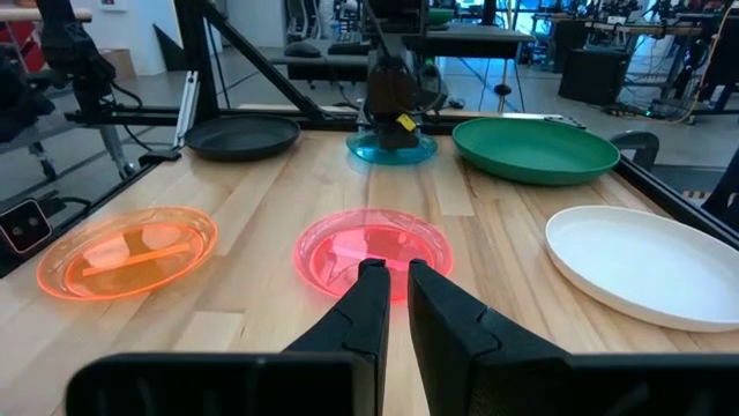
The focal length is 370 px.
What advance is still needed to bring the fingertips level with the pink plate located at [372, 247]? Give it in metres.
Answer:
approx. 0.267 metres
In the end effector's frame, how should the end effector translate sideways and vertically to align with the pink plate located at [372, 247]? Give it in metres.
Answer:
left: 0.004 metres, down: 0.123 metres
